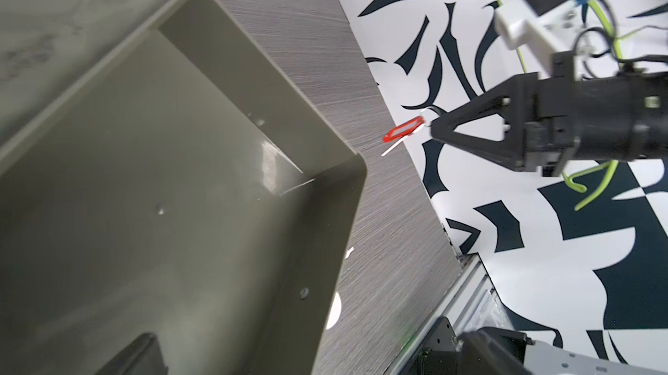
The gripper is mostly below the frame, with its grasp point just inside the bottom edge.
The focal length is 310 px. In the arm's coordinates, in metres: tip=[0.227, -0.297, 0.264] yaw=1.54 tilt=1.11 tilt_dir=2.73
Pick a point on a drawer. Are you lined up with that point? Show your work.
Drawer: pixel (139, 195)
Going straight down, the gripper lands at: (186, 357)
Offset right in the picture ≈ -0.044 m
Offset up in the picture ≈ 0.075 m
Picture right, in the arm's axes = (cos(yaw), sin(yaw)) = (cos(1.54), sin(1.54)) = (0.031, 1.000)
Picture up, in the arm's axes = (-sin(yaw), cos(yaw)) = (-1.000, 0.031)
Move = offset right · picture right + offset up · picture up = -0.044 · (0.031, 1.000) + 0.075 · (-1.000, 0.031) = (-0.076, -0.042) m
Target = tip + move = (0.227, -0.297) + (-0.076, -0.042) = (0.151, -0.339) m
Distance to move = √((-0.076)² + (-0.042)²) = 0.087 m
Lined up (within 0.02 m)? 0.087 ≥ 0.02, so no
